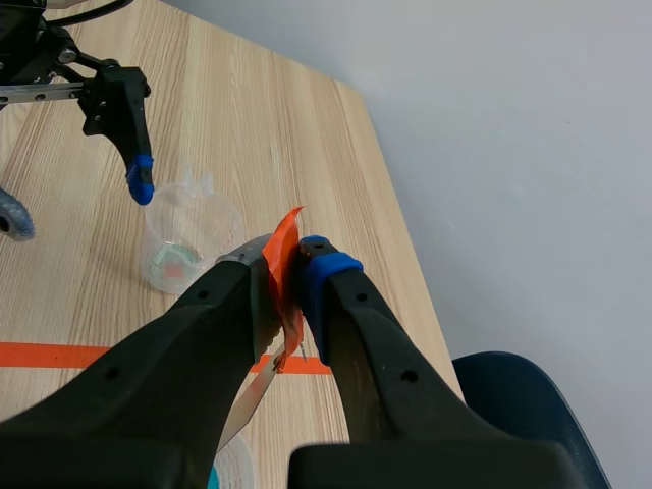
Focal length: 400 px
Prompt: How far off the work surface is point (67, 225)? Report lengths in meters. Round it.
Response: Relative to the work surface, the height of point (67, 225) is 0.00 m.

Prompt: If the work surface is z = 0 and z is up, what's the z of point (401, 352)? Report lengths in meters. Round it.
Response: Measured up from the work surface, point (401, 352) is at 0.34 m.

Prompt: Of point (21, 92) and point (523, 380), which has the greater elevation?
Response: Of point (21, 92) and point (523, 380), point (21, 92) is higher.

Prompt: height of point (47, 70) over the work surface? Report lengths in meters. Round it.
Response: Point (47, 70) is 0.20 m above the work surface.

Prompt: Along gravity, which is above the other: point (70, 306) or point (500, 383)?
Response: The one that's higher is point (500, 383).

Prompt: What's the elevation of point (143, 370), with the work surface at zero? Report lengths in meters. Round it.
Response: Measured up from the work surface, point (143, 370) is at 0.32 m.

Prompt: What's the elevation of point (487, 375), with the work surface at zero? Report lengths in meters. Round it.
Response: Measured up from the work surface, point (487, 375) is at 0.02 m.

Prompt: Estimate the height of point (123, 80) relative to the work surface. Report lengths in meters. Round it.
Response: Measured up from the work surface, point (123, 80) is at 0.21 m.

